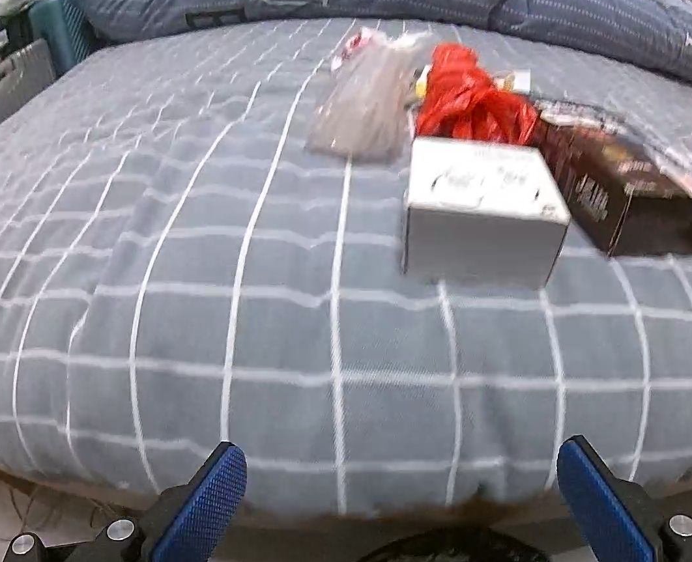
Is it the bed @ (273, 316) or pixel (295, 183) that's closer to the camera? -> the bed @ (273, 316)
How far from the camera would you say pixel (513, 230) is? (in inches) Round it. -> 6 inches
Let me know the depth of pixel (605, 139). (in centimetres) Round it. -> 20 centimetres
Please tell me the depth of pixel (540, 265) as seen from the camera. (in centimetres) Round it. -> 17 centimetres
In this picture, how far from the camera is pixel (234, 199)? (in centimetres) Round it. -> 22 centimetres
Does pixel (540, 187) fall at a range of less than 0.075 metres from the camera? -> no
